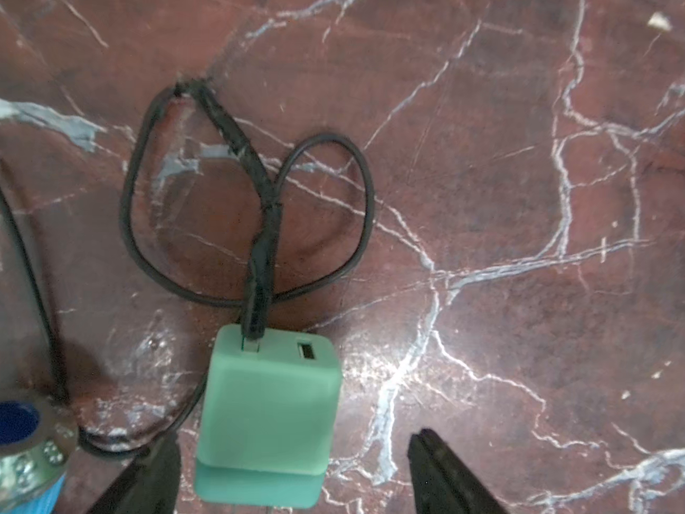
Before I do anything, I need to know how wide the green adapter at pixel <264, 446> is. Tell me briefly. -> roughly 0.040m
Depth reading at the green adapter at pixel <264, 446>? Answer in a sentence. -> I'd say 0.106m.
